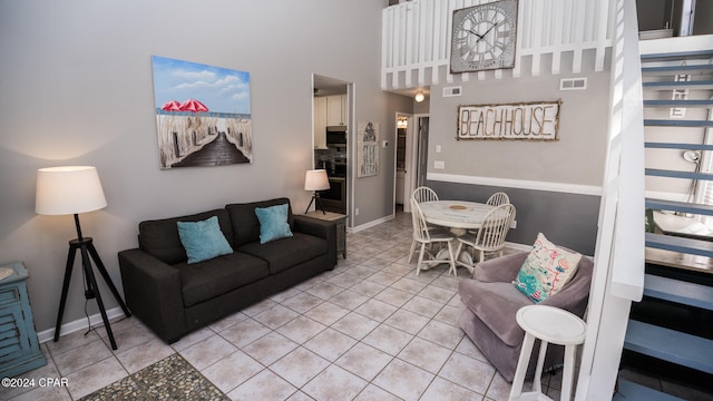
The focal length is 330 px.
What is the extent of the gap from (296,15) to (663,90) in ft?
15.1

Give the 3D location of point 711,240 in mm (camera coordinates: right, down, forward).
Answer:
(2668, 297, 2512)

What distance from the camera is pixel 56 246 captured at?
2.65 metres

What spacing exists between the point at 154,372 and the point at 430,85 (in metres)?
5.10

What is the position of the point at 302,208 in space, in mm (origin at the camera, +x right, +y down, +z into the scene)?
(-770, 119, 4762)

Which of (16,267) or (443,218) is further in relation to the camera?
(443,218)

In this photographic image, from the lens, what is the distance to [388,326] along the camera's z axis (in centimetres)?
285

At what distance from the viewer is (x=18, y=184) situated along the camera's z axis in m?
2.44

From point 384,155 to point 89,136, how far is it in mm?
4513

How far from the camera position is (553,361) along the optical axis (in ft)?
7.23

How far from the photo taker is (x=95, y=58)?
2703 millimetres

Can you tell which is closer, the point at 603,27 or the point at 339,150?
the point at 603,27

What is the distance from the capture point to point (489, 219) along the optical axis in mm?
3570

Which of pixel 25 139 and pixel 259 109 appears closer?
pixel 25 139

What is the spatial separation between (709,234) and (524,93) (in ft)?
8.99

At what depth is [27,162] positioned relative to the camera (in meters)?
2.46

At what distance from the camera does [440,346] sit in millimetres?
2568

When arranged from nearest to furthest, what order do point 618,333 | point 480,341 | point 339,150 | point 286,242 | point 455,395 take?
point 618,333 → point 455,395 → point 480,341 → point 286,242 → point 339,150

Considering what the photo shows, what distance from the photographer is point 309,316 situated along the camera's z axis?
3.00 m

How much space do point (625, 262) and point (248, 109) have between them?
3.66 metres

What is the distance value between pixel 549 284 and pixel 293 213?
3212 mm

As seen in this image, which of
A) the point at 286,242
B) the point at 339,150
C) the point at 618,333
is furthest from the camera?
the point at 339,150

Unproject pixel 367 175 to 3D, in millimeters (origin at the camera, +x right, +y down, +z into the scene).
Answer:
(186, -440, 5863)
